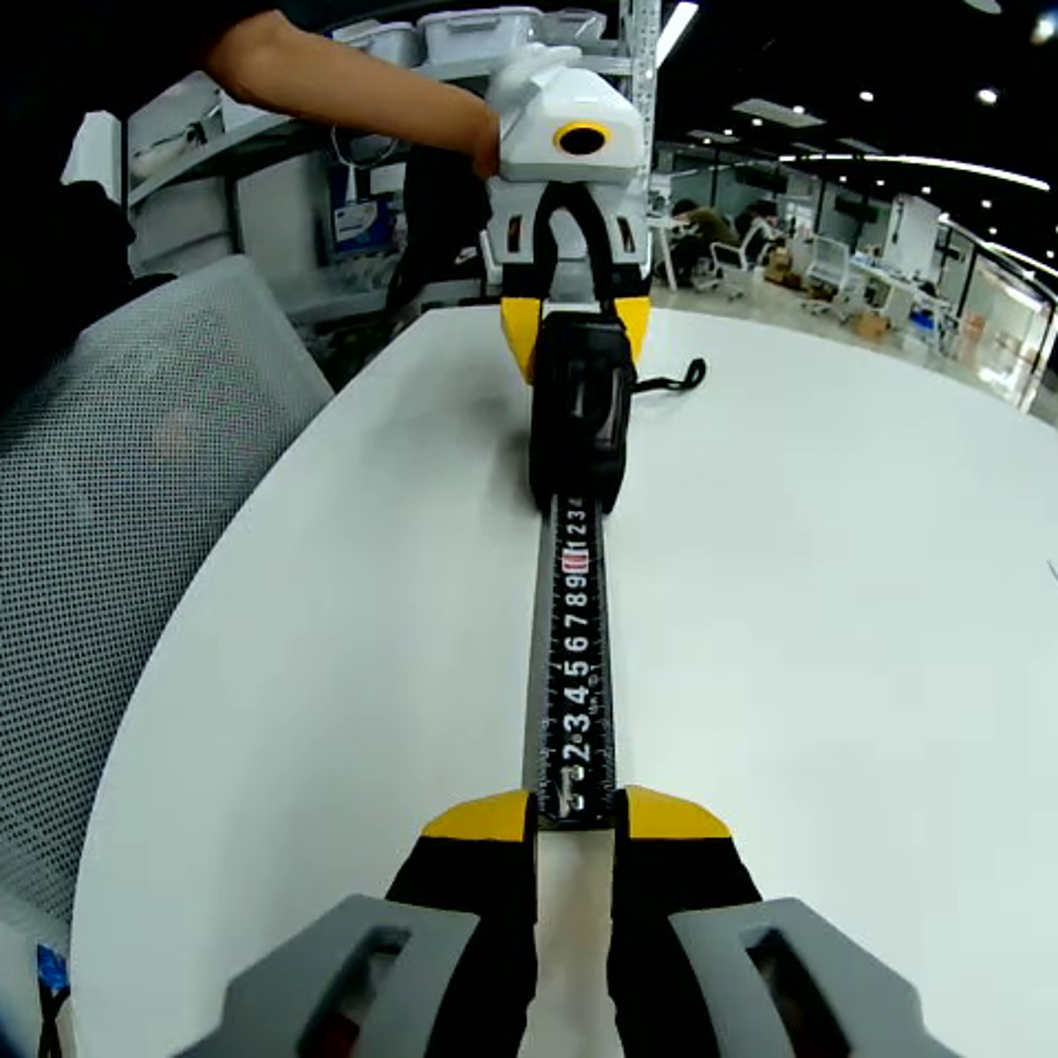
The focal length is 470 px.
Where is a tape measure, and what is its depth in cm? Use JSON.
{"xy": [574, 627], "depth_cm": 16.4}
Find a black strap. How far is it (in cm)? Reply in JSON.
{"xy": [695, 373], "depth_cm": 34.8}
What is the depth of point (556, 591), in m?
0.175
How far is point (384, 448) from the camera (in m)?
0.266
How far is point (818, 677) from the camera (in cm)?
16.2
